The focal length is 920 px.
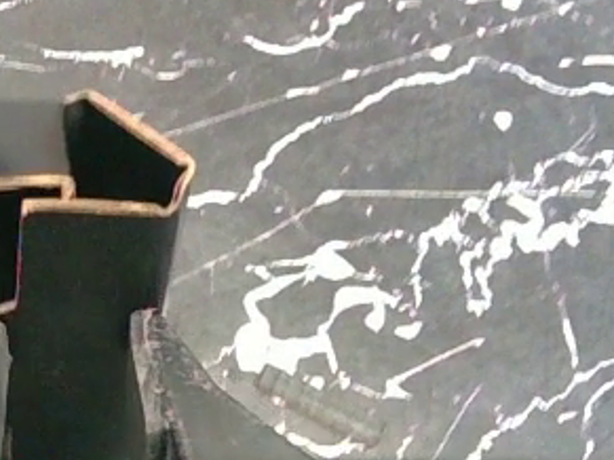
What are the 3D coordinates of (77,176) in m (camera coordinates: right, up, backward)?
(-0.039, 0.009, -0.150)

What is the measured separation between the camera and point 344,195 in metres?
0.243

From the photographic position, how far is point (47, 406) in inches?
6.08

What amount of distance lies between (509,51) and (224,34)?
0.281 feet

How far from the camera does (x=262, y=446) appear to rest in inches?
3.59

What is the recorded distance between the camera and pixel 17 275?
13.5cm

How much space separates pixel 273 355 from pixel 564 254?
8.6 centimetres

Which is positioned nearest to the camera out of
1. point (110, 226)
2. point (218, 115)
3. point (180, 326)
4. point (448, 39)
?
point (110, 226)

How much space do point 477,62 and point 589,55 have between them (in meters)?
0.037

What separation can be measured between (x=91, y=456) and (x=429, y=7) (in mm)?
179

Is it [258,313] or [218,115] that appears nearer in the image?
[258,313]

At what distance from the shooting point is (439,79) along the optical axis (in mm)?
273

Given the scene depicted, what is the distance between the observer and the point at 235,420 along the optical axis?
3.82 inches

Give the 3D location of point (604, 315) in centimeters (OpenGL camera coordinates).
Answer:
(7.1, -2.1, -24.8)

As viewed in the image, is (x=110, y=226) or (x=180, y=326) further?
(x=180, y=326)

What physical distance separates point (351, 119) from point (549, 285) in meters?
0.066

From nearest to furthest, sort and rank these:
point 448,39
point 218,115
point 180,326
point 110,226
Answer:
point 110,226, point 180,326, point 218,115, point 448,39

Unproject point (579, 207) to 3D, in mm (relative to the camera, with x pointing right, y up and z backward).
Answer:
(70, 6, -263)

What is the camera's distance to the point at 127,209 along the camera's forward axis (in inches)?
5.15

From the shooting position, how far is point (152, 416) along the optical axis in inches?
3.93

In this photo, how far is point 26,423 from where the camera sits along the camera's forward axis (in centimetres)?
15.6

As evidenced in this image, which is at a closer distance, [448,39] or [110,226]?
[110,226]

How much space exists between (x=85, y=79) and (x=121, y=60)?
0.012 m
